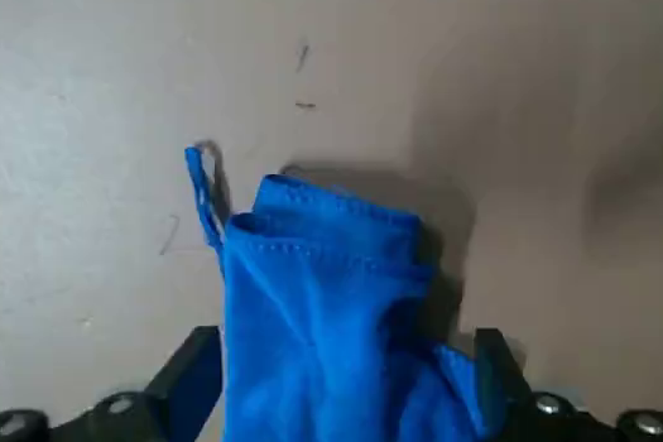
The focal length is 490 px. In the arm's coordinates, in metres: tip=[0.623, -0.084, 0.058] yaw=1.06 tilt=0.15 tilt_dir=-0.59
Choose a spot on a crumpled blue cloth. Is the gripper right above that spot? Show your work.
Crumpled blue cloth: at (339, 315)
Spot straight below the gripper: (354, 304)
Offset right in the image ≈ -0.006 m
Offset up in the image ≈ -0.006 m
Image right, in the arm's axes = (cos(yaw), sin(yaw)) = (cos(1.06), sin(1.06)) = (0.489, 0.872)
Image up, in the arm's axes = (-sin(yaw), cos(yaw)) = (-0.872, 0.489)
Move = offset right · image right + offset up · image up = -0.006 · (0.489, 0.872) + (-0.006) · (-0.872, 0.489) = (0.002, -0.008) m
Target = tip + move = (0.623, -0.084) + (0.002, -0.008) = (0.625, -0.092) m
Length of the move = √(0.002² + (-0.008)²) = 0.008 m
Lined up (within 0.02 m)? 0.008 < 0.02, so yes
